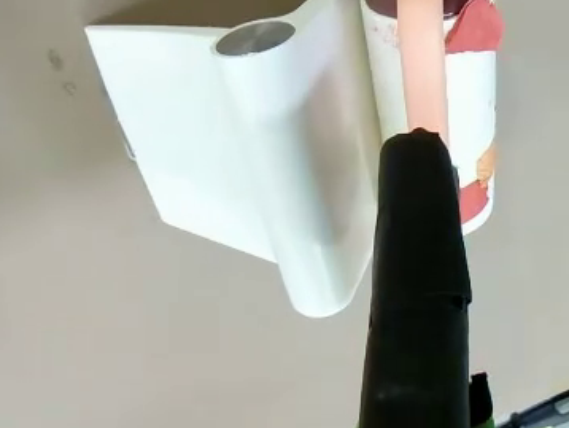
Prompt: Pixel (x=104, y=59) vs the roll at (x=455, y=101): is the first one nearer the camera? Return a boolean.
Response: False

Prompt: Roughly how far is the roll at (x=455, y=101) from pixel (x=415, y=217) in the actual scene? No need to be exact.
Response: 8 centimetres.

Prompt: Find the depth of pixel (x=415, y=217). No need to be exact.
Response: 12 centimetres.

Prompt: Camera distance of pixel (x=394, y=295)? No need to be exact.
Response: 11 centimetres.

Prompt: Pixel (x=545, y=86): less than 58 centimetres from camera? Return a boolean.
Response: True

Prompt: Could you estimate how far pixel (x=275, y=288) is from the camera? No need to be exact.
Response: 33 centimetres.

